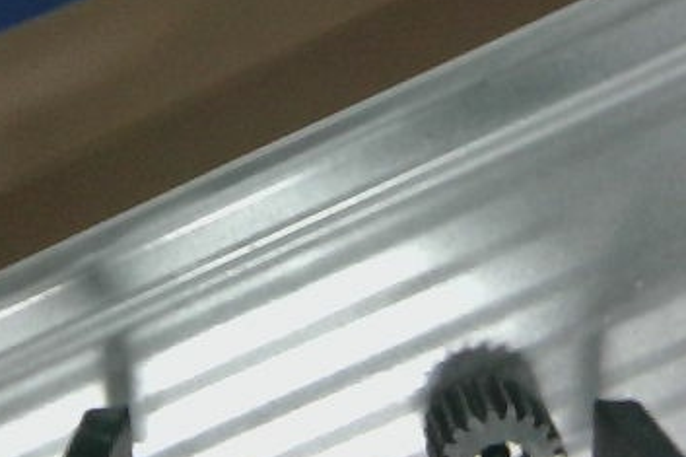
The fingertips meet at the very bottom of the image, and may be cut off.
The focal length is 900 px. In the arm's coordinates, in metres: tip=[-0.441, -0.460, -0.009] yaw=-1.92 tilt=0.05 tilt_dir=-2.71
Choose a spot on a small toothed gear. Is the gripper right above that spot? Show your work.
Small toothed gear: at (492, 438)
Spot straight below the gripper: (358, 438)
Gap right in the picture ≈ 0.020 m
Gap up in the picture ≈ 0.006 m
Picture right, in the arm's axes = (cos(yaw), sin(yaw)) = (cos(-1.92), sin(-1.92)) = (-0.342, -0.940)
Picture up, in the arm's axes = (-sin(yaw), cos(yaw)) = (0.940, -0.342)
Move = gap right × picture right + gap up × picture up = 0.020 × (-0.342, -0.940) + 0.006 × (0.940, -0.342) = (-0.001, -0.021) m
New position = tip + move = (-0.441, -0.460) + (-0.001, -0.021) = (-0.442, -0.481) m
Length of the move = √((-0.001)² + (-0.021)²) = 0.021 m
Lined up (within 0.02 m)? 0.021 ≥ 0.02, so no
